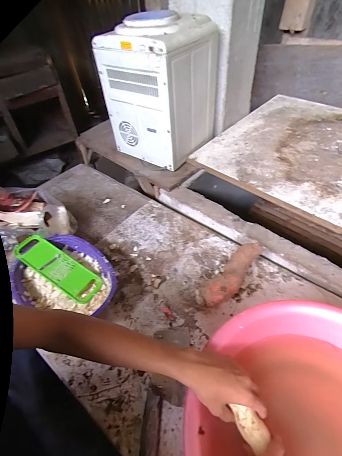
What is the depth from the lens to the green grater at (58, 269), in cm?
66.2
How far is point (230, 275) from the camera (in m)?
0.606
